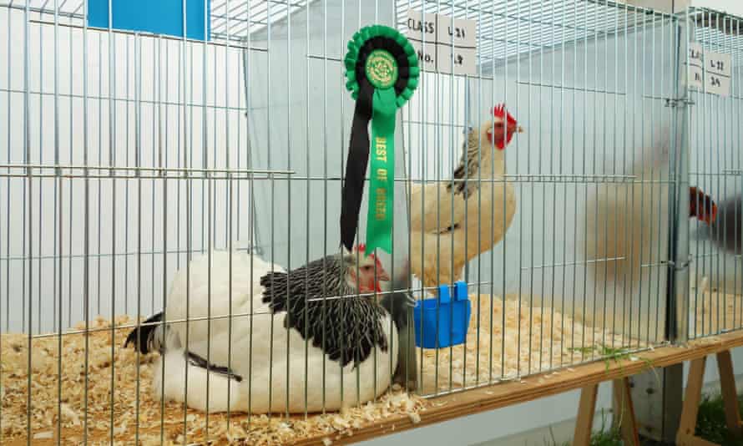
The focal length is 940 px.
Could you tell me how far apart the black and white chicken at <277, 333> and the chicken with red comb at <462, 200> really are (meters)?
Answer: 0.577 m.
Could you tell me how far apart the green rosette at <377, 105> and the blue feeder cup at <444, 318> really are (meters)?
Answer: 0.345 m.
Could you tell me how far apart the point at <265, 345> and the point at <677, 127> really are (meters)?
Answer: 0.800 m.
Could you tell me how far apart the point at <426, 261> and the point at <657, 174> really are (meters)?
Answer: 0.428 m.
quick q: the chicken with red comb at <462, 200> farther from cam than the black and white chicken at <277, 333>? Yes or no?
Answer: Yes.
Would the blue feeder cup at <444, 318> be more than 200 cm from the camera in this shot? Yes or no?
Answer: No.
